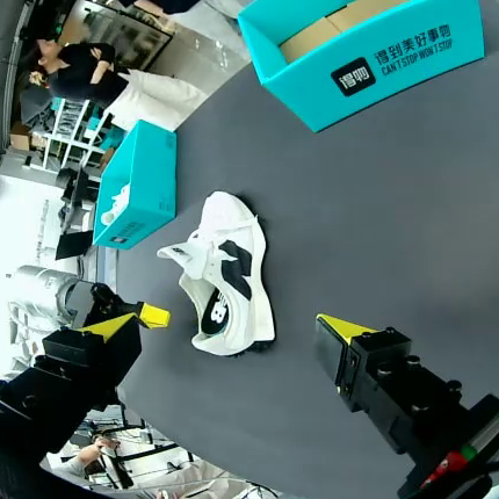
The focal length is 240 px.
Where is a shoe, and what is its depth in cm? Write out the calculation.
Location: (222, 257)
Edges: (185, 289), (263, 259)
Size in pixels = √((263 − 185)² + (289 − 259)²) = 84 px
True size ≈ 13.5 cm
Depth = focal length × true size ÷ size in pixels = 240 × 13.5 ÷ 84 = 38.6 cm
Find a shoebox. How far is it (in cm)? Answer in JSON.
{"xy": [144, 164], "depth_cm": 61.7}
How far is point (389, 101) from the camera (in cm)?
27.1
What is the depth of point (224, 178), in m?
0.519
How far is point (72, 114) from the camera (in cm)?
277.7
